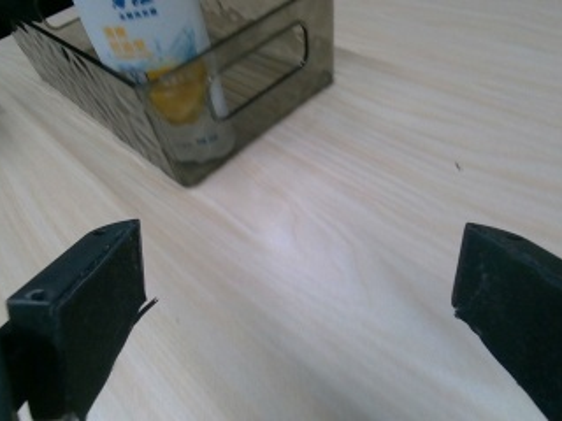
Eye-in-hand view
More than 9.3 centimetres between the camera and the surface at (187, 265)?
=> yes
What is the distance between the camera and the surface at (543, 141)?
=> 23.7 centimetres
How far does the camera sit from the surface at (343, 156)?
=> 24.8 centimetres
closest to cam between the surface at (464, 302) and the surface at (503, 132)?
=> the surface at (464, 302)
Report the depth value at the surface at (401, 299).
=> 18.3 centimetres
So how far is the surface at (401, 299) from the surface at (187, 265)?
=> 11.2 centimetres
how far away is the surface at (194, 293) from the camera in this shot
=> 19.6 centimetres
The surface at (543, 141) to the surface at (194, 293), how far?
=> 22.4 centimetres
